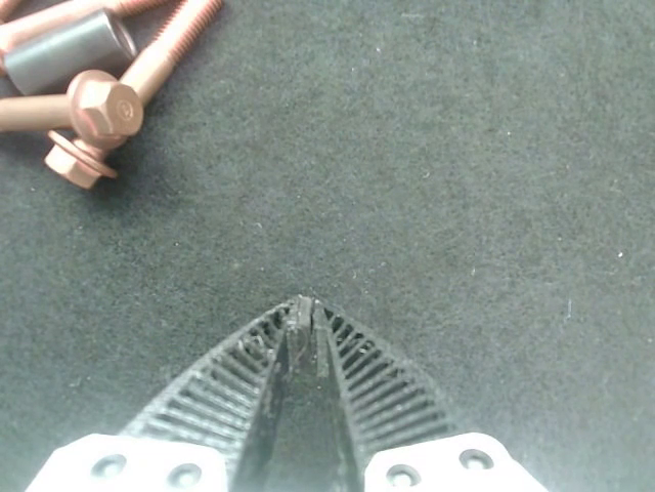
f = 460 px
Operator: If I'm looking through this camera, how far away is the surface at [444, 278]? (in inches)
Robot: It's about 5.4 inches away.
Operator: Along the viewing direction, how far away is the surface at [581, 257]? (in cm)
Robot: That's 13.3 centimeters.
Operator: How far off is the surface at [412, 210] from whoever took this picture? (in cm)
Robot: About 14.1 centimeters from the camera.
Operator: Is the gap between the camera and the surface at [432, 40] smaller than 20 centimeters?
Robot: Yes.
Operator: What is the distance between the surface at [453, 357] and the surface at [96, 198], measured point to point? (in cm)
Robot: approx 12.4 centimeters
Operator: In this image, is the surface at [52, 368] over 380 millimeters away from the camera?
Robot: No.
